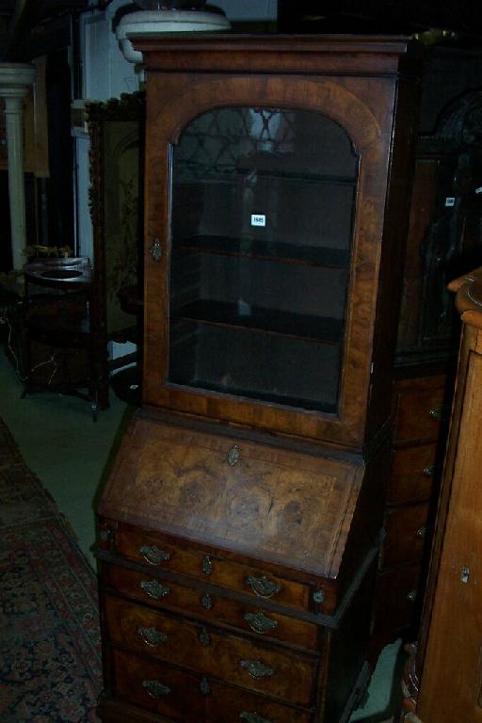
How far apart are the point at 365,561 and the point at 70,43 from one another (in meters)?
4.60

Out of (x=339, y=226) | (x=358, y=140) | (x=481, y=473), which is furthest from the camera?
(x=339, y=226)

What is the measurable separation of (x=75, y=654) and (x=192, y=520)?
3.37ft

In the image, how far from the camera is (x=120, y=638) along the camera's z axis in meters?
2.19

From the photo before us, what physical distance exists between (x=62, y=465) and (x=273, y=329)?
2323mm

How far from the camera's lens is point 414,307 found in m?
2.31

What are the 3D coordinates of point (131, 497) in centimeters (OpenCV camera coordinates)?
(-31, 38, 206)

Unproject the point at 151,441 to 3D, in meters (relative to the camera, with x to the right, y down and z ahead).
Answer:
(-0.26, 0.23, 2.10)

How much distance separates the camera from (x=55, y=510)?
3.54 meters

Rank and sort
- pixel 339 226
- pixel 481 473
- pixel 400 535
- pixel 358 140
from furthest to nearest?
1. pixel 400 535
2. pixel 339 226
3. pixel 358 140
4. pixel 481 473

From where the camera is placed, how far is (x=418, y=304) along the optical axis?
2.31 m

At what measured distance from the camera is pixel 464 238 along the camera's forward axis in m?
2.32

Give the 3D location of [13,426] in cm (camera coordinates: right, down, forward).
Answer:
(-138, 40, 444)

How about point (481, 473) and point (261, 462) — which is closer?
point (481, 473)

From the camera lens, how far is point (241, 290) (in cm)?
216

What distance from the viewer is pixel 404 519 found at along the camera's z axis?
2471 mm

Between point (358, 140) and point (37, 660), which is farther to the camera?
point (37, 660)

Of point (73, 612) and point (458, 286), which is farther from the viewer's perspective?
point (73, 612)

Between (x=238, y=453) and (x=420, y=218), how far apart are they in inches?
35.5

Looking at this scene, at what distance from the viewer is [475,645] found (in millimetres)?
1284

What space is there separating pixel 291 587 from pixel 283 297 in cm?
82

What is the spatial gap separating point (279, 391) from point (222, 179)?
0.62m

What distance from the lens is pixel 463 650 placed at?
130 cm
